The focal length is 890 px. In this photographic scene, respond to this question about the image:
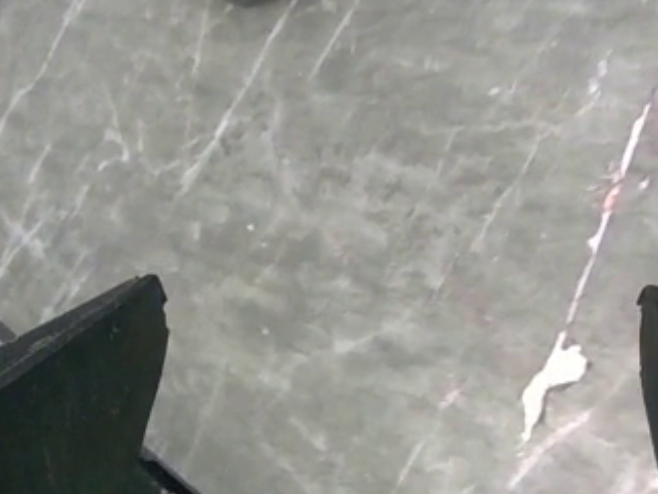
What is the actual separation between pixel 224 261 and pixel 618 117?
18.8 centimetres

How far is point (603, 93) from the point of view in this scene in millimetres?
281

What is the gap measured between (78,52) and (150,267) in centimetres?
12.7

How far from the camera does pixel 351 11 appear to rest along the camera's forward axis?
1.155 ft

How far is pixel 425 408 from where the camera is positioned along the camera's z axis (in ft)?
1.07

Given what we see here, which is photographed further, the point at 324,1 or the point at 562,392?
the point at 324,1

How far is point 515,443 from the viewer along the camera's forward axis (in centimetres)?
30.1

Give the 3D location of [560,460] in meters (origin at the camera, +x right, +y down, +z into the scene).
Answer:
(0.076, 0.070, 0.290)

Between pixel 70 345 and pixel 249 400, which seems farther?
pixel 249 400

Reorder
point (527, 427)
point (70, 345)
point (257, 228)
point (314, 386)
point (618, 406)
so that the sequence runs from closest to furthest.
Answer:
point (70, 345) < point (618, 406) < point (527, 427) < point (314, 386) < point (257, 228)

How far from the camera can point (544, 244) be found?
0.967ft

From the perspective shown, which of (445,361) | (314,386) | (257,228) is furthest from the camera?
(257,228)

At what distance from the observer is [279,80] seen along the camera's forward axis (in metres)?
0.38

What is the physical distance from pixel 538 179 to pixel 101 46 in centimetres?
26.0

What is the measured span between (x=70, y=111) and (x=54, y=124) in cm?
1.5

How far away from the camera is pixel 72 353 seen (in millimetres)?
119

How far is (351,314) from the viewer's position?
34.9 cm

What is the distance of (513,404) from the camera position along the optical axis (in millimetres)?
301

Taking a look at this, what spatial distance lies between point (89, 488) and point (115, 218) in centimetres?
33.3

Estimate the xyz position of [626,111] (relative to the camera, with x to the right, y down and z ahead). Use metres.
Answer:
(0.096, -0.043, 0.276)

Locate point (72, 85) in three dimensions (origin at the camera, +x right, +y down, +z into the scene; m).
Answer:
(-0.132, -0.085, 0.475)
